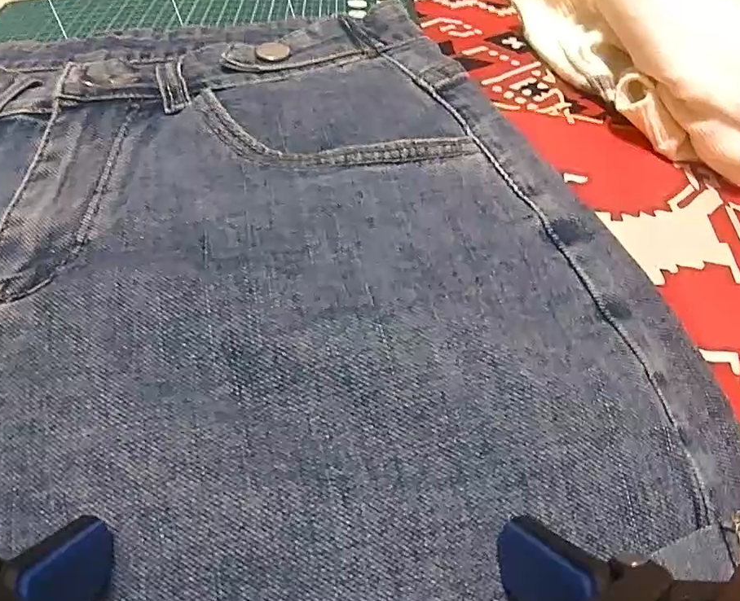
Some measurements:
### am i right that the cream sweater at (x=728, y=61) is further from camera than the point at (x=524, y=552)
yes

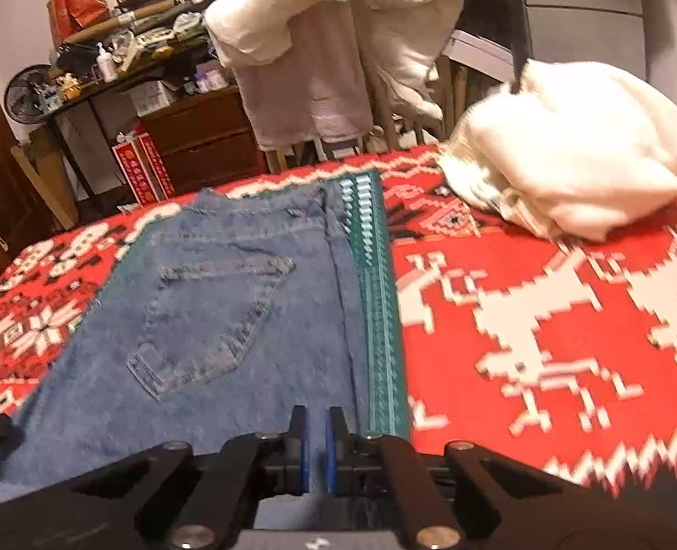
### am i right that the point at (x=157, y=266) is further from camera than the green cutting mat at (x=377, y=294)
yes

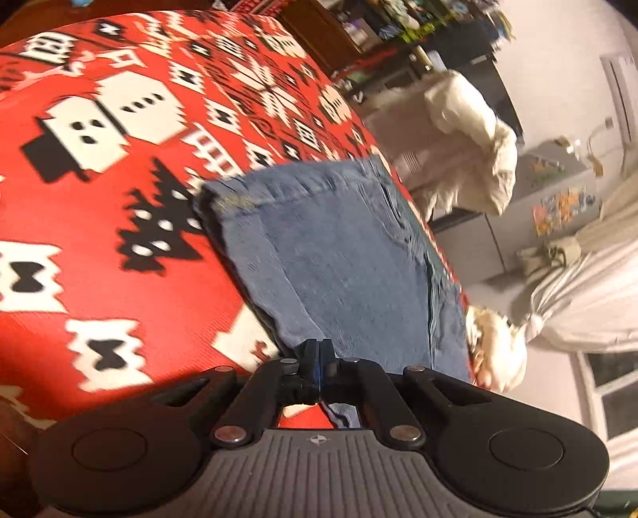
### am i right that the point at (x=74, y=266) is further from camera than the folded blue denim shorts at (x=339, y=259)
no

